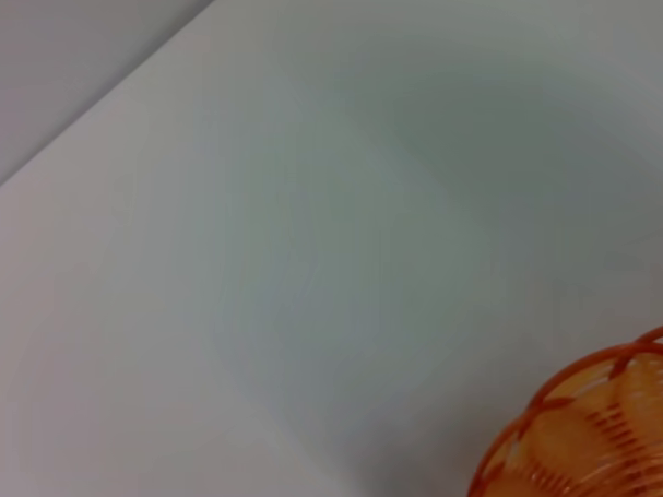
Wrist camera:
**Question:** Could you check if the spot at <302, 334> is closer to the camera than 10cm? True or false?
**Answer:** False.

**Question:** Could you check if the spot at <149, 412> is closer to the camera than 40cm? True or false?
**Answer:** True.

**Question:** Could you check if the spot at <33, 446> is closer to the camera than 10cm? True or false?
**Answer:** False.

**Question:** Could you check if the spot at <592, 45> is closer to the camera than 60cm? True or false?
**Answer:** True.

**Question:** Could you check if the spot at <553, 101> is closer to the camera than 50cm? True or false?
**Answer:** True.

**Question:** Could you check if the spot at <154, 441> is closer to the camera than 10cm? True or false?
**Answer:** False.

